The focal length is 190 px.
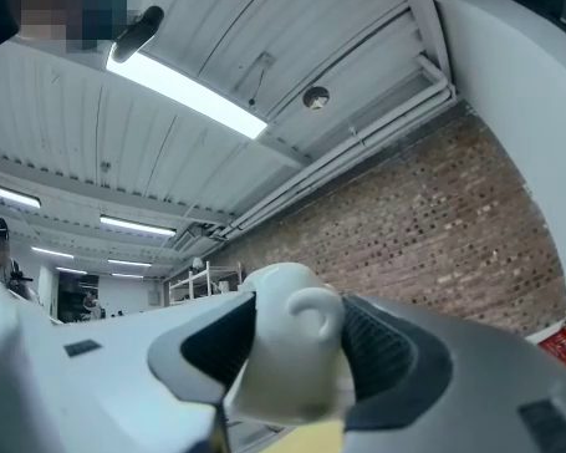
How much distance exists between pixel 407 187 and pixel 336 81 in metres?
1.18

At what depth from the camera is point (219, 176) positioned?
231.1 cm

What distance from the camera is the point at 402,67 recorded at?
3.734 feet

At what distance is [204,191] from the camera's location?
2.55 meters

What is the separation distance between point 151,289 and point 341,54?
6.69 m

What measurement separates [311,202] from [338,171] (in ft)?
1.82

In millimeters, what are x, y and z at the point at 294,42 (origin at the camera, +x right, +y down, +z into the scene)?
(52, -1298, 963)

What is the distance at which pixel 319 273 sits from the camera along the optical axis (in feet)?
7.08

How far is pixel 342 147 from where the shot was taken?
1.64m

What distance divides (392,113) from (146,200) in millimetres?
3192

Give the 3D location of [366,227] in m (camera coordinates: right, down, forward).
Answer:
(0.846, 0.021, 1.806)

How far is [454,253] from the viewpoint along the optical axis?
1.19m

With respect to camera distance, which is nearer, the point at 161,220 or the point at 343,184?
the point at 343,184

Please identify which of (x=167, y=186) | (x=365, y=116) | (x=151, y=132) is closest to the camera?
(x=151, y=132)

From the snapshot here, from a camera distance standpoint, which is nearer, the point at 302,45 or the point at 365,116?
the point at 302,45

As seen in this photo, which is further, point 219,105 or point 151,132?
point 151,132

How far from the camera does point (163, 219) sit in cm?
311.3

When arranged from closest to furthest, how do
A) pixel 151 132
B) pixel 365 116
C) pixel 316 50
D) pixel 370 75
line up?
pixel 316 50 < pixel 370 75 < pixel 151 132 < pixel 365 116

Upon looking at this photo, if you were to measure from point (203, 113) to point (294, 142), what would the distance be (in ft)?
3.65

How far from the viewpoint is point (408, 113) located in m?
1.26

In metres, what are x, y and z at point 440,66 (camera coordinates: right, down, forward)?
(1.338, -1.325, 0.917)

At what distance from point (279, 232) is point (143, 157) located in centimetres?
196.3

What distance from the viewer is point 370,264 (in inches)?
68.27
